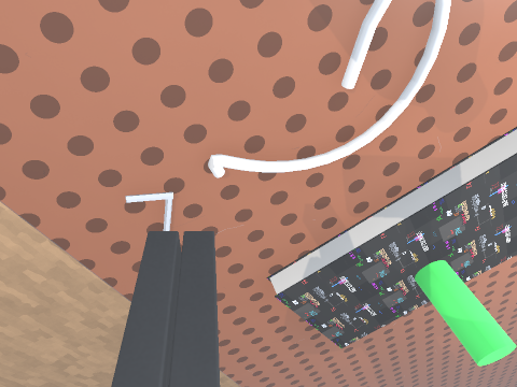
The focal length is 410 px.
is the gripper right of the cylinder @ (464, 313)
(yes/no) No
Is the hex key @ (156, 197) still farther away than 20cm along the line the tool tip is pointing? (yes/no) No
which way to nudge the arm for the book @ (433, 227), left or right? Right
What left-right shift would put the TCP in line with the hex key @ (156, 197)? 2.9cm left
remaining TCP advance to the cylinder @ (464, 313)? 11.4cm
